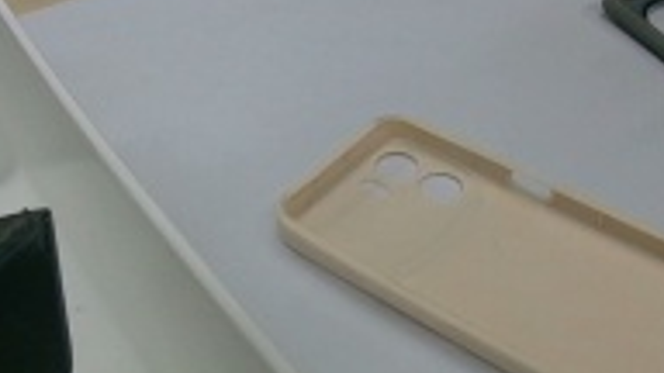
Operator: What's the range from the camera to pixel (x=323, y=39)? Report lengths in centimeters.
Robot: About 38.9 centimeters.
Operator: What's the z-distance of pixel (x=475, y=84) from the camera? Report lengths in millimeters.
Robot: About 358 millimeters.
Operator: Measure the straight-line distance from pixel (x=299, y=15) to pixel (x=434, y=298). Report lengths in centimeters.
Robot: About 20.7 centimeters.
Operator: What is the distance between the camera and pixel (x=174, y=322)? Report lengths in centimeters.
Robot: About 17.4 centimeters.
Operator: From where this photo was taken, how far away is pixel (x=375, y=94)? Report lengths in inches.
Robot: About 13.8 inches.
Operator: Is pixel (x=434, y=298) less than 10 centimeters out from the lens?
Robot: No.
